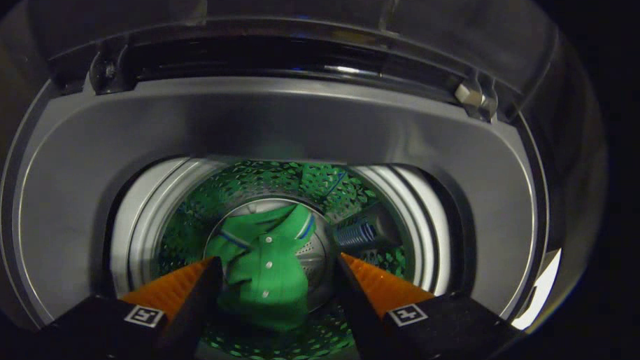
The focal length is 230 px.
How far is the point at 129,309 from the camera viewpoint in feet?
0.173

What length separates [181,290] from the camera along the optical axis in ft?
0.306

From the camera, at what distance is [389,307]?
0.293ft

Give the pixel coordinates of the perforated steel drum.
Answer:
(190, 226)

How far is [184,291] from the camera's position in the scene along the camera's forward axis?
0.307ft

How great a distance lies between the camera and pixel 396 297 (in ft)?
0.325

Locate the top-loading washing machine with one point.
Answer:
(274,121)

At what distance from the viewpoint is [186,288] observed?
97 millimetres

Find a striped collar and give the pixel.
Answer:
[243, 235]
